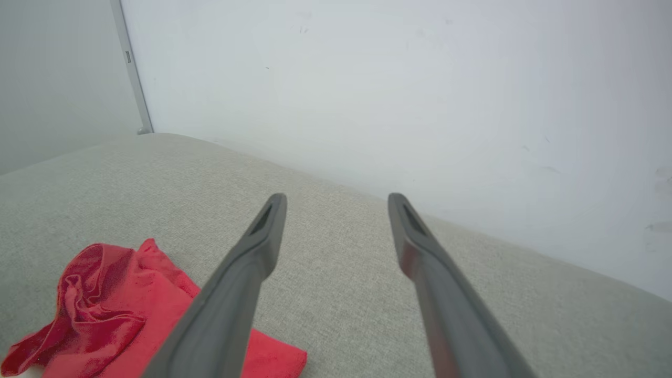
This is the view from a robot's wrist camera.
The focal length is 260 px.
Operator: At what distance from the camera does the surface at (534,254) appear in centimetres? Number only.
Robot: 36.9
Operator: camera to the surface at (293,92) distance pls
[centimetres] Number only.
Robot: 65.5
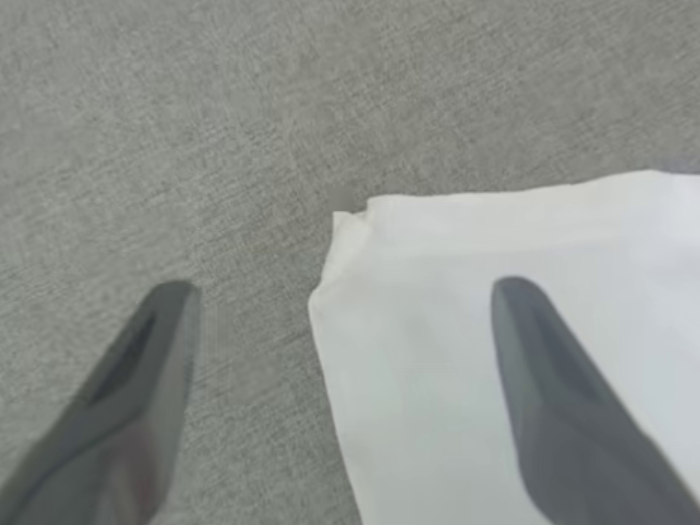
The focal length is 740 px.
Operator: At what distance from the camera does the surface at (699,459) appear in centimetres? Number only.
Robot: 17.6
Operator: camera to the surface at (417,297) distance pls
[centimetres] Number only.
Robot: 19.2
